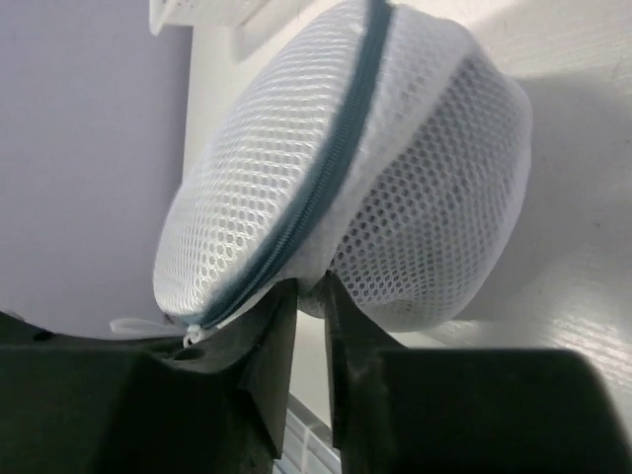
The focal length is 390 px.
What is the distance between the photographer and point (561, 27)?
0.191 meters

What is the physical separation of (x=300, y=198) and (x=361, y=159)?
0.023m

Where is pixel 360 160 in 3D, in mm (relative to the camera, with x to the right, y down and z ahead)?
(12, -23, 122)

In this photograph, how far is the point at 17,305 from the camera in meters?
0.616

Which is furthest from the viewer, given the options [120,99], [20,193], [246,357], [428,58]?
[120,99]

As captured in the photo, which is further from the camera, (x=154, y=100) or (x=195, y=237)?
(x=154, y=100)

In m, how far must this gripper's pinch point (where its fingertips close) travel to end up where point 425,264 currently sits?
0.047

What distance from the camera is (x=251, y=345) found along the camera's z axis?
0.265 feet

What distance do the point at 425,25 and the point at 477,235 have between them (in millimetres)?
82

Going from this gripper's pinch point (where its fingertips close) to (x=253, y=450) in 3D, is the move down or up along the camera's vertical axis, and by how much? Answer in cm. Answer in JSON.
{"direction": "down", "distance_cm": 2.2}

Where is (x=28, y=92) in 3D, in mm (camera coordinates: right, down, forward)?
(-456, -220, 592)

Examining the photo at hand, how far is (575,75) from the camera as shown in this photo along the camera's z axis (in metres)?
0.186

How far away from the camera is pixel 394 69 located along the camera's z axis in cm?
12.5

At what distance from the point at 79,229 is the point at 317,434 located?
0.547m

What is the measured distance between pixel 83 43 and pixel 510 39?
674 mm

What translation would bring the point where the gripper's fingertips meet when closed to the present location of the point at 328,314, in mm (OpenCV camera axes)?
(6, 3, -45)

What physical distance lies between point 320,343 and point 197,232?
230mm

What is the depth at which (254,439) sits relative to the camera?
0.070 m

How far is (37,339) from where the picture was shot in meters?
0.165

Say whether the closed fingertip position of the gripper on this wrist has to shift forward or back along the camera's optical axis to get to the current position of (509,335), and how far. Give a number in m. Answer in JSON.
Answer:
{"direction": "forward", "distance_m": 0.059}

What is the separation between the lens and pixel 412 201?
14.3 centimetres

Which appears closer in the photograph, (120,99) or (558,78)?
(558,78)

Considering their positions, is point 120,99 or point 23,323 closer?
point 23,323

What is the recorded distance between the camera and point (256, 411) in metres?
0.068

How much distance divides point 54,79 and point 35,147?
113 millimetres

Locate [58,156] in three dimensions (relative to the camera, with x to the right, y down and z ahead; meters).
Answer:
(-0.431, -0.127, 0.624)

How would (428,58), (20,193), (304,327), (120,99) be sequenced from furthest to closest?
1. (120,99)
2. (20,193)
3. (304,327)
4. (428,58)
